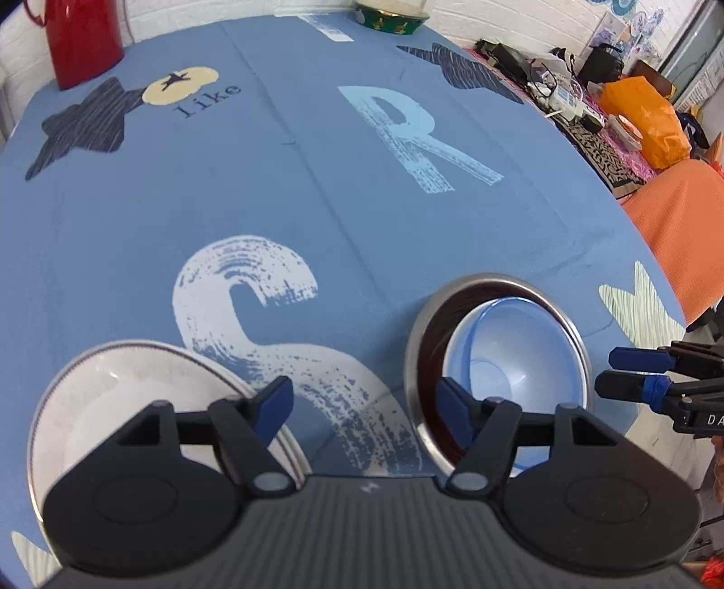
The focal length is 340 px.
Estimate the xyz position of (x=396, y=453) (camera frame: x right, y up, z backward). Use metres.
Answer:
(0.015, -0.097, -0.201)

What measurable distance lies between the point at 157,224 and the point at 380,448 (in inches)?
9.47

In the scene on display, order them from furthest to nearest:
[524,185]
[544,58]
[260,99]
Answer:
[544,58], [524,185], [260,99]

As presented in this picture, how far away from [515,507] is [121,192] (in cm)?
34.4

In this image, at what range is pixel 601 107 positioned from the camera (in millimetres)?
916

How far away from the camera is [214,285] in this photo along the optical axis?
221 mm

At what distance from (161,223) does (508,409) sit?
27.2 centimetres

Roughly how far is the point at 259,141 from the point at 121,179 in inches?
5.68

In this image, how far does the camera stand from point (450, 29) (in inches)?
27.42

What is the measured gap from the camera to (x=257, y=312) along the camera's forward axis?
22.0 centimetres

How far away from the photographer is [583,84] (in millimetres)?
1010

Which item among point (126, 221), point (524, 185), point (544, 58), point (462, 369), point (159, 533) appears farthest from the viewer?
point (544, 58)

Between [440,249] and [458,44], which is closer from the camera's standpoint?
[440,249]

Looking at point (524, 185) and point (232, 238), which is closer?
point (232, 238)

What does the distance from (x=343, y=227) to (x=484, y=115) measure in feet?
1.04

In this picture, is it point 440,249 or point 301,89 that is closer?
point 440,249

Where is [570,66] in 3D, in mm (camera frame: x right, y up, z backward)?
(736, 878, -874)

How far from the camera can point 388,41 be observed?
49.2cm

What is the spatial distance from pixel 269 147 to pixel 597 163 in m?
0.77

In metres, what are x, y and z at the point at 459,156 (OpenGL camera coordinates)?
(0.097, 0.163, -0.349)

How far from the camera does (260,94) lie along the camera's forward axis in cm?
33.2

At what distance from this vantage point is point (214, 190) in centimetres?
25.6

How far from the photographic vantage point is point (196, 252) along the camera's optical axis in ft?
0.75
